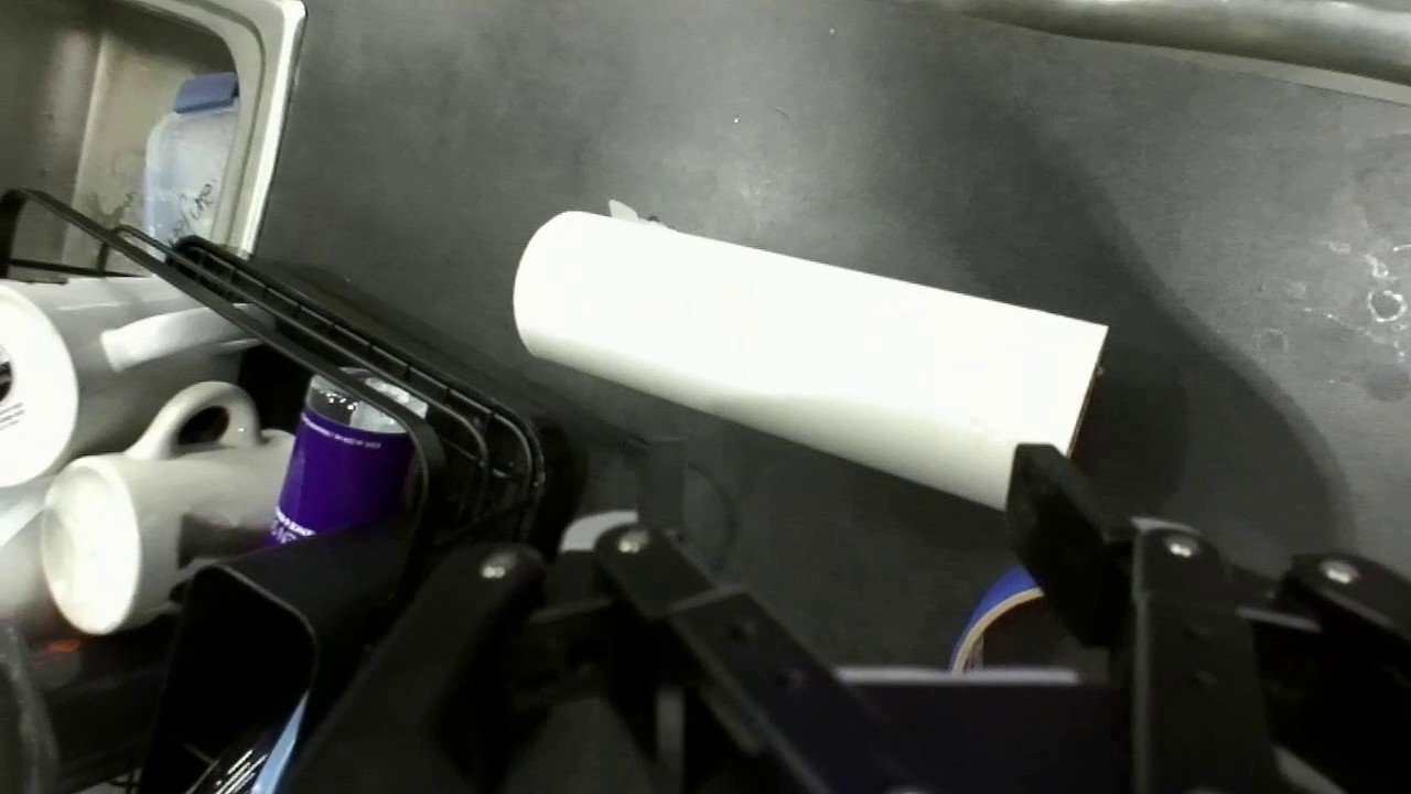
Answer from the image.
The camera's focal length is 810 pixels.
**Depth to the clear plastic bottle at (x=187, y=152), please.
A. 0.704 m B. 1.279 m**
A

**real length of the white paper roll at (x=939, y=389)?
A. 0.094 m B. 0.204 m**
B

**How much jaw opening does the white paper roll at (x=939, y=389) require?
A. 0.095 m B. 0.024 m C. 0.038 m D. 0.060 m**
D

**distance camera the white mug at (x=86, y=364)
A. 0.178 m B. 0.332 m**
B

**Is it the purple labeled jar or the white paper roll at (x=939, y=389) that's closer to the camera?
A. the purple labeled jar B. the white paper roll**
B

